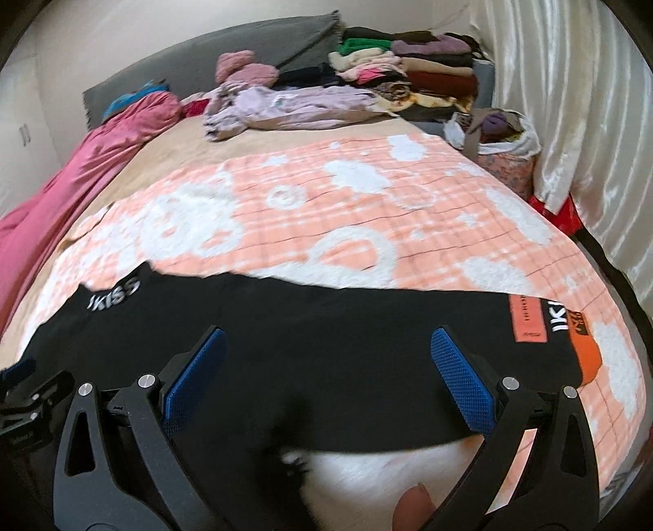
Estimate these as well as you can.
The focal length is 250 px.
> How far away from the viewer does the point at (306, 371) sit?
6.9 inches
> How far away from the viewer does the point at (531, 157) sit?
34.8 inches
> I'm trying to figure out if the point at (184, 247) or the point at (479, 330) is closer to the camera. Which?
the point at (479, 330)
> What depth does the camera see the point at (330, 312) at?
8.3 inches
